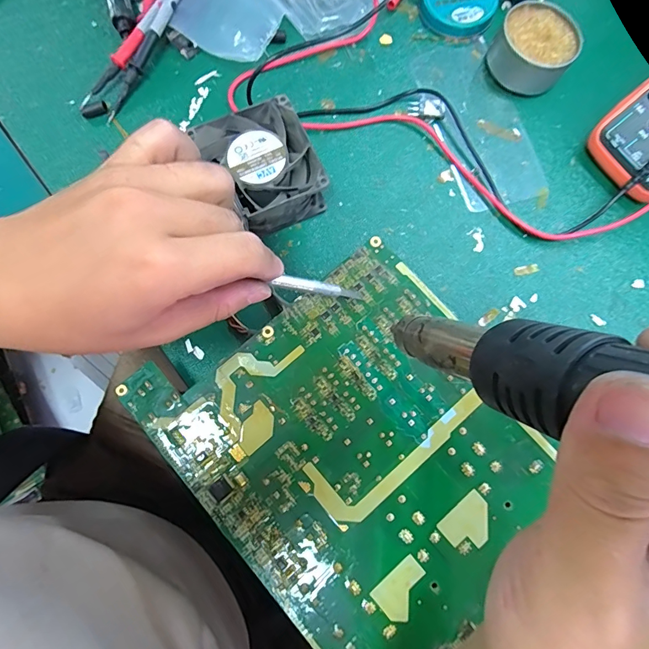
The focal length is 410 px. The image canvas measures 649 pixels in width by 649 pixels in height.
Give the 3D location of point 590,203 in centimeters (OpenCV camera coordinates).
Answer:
(21.0, -9.5, 33.3)

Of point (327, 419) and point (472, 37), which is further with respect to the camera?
point (472, 37)

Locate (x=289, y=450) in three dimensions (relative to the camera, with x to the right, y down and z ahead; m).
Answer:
(-0.022, 0.078, 0.248)

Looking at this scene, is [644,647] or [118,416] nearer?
[644,647]

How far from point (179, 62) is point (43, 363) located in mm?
744

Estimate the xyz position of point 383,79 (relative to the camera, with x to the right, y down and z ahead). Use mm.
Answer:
(49, -207, 354)

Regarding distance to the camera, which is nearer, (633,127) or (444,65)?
(633,127)

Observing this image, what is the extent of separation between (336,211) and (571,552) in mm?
272

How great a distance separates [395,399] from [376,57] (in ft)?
0.968

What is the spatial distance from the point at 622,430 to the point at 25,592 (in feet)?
1.040

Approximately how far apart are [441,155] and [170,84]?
23.3 cm

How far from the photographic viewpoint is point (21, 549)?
25.5 cm

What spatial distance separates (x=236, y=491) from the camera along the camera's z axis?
0.242 meters

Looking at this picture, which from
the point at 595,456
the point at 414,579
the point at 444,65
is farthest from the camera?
the point at 444,65

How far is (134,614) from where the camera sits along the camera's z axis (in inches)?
10.96

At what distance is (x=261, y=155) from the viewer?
29.0cm

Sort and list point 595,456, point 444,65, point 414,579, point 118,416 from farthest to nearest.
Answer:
point 118,416
point 444,65
point 414,579
point 595,456

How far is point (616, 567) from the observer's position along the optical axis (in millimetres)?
93

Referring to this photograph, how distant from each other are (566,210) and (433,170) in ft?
0.358

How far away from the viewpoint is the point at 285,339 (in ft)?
0.868

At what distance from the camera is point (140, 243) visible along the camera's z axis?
153mm

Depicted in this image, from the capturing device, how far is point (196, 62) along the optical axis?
1.144 ft

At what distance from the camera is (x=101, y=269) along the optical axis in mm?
154
